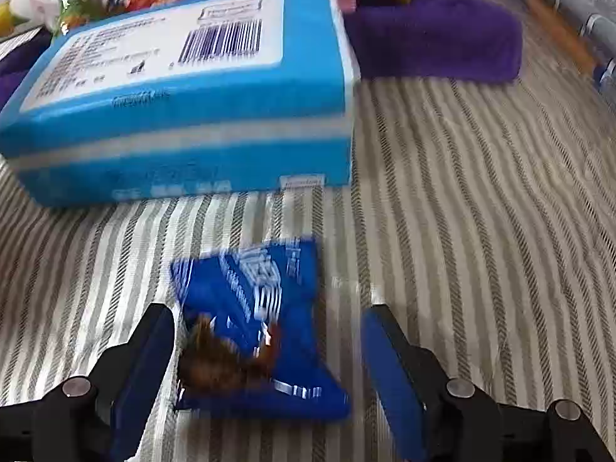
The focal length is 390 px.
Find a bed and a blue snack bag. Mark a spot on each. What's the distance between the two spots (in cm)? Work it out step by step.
Bed: pixel (481, 257), depth ≈ 12.8 cm
Blue snack bag: pixel (261, 332), depth ≈ 10.8 cm
Gap across the image ≈ 8.3 cm
Depth gap = 12.8 − 10.8 = 2.0 cm
Straight-line distance = √(gap across the image² + depth gap²) = √(8.3² + 2.0²) = 8.5 cm
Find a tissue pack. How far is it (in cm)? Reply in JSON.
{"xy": [186, 93], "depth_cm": 12.5}
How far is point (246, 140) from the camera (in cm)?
13.9
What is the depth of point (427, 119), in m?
0.177
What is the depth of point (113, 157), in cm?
14.8
